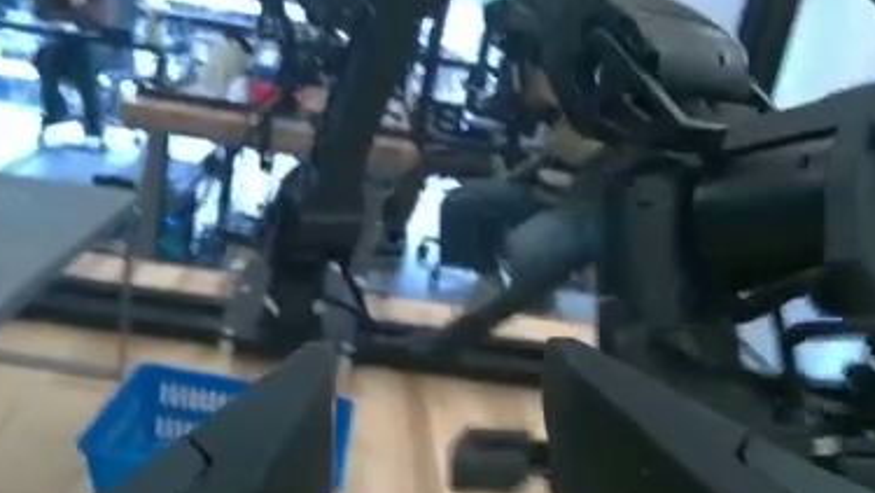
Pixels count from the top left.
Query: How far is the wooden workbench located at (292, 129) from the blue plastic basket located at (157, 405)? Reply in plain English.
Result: Between the wooden workbench located at (292, 129) and the blue plastic basket located at (157, 405), the distance is 1458 millimetres.
